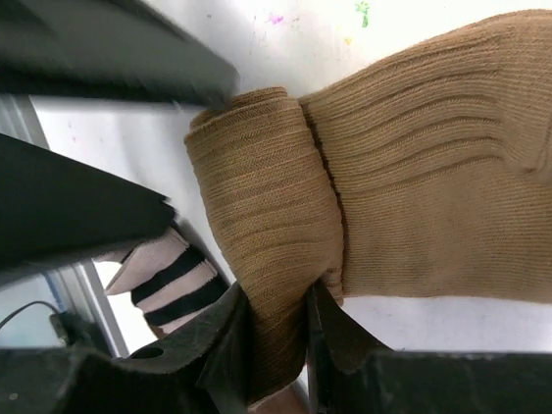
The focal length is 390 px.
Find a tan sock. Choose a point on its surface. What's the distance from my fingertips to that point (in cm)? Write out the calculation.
Where the fingertips would meet: at (281, 281), depth ~ 14.9 cm
Tan sock: at (458, 146), depth ~ 10.1 cm
Forward = object depth - fingertip depth = 10.1 - 14.9 = -4.8 cm
Right of the fingertips ~ 4.8 cm
Down from the fingertips ~ -4.1 cm
Distance = sqrt(forward**2 + right**2 + down**2) = sqrt((-4.8)**2 + 4.8**2 + (-4.1)**2) = 7.9 cm
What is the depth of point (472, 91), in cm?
9.3
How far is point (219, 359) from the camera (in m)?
0.07
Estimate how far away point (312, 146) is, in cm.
11.9
